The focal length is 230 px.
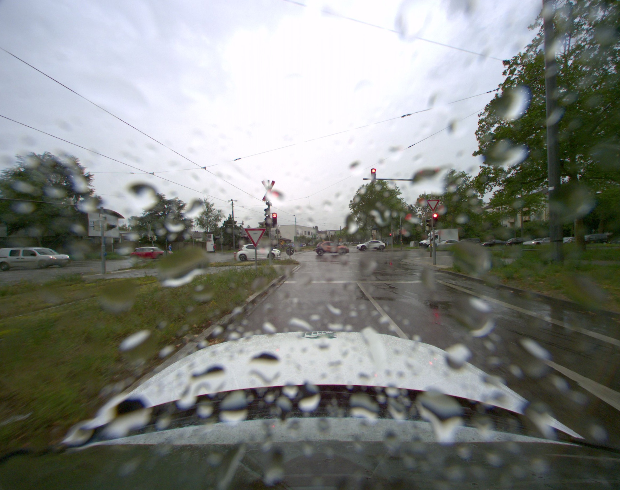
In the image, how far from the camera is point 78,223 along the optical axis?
42592mm

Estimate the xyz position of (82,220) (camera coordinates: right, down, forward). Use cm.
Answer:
(-4478, -439, 4475)

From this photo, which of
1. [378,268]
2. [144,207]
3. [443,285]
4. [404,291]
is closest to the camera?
[404,291]

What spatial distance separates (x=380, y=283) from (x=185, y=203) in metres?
85.4

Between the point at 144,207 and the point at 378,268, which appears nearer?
the point at 378,268

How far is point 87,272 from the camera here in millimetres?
12997

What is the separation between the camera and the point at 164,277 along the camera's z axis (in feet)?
34.3

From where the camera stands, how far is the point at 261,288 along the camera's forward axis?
23.4 feet

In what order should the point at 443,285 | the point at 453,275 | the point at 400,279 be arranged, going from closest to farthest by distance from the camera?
1. the point at 443,285
2. the point at 400,279
3. the point at 453,275

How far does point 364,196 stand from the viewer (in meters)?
54.1

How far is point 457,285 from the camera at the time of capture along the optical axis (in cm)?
787

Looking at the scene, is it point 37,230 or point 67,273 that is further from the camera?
point 37,230

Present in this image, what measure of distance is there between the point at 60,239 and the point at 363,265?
54073 mm

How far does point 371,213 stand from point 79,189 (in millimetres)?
56334

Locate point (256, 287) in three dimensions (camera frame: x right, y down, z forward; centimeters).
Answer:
(-179, 133, 712)

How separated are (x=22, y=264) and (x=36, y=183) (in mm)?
23854

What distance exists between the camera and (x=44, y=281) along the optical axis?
367 inches

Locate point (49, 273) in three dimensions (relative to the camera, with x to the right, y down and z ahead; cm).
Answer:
(-1030, 116, 902)

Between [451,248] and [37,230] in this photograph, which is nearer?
[451,248]

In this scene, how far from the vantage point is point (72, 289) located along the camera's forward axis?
26.5ft

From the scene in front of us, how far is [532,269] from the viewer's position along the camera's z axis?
27.7 feet

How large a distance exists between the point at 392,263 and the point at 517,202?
4016cm

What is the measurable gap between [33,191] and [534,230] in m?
96.3
